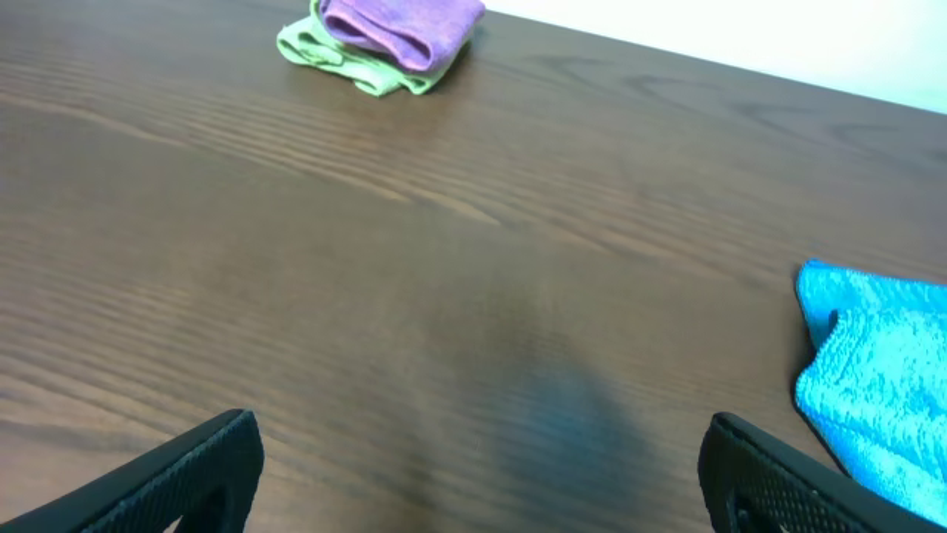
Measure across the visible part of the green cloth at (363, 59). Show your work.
Actual size ~ 12.5 cm
Edges: (292, 25), (427, 90)
Size in pixels = sqrt((427 - 292)**2 + (90 - 25)**2) = 150 px
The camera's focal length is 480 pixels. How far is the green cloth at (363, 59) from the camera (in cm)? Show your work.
Distance = focal length * actual size / size in pixels = 480 * 12.5 / 150 = 40.0 cm
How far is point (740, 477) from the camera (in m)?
0.082
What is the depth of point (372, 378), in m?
0.233
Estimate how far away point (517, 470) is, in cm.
21.4
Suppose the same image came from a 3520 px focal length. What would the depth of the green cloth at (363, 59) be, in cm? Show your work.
Distance = focal length * actual size / size in pixels = 3520 * 12.5 / 150 = 293.3 cm
